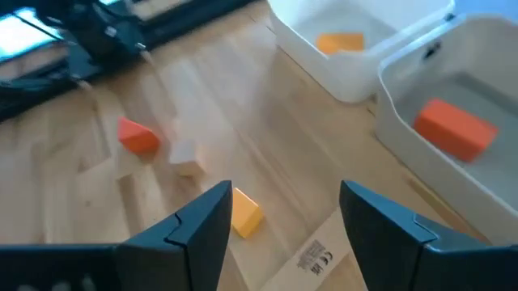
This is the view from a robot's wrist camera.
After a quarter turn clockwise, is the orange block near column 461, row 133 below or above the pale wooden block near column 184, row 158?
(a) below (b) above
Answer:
(a) below
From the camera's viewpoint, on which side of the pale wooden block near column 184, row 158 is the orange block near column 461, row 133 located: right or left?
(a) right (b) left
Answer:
(a) right
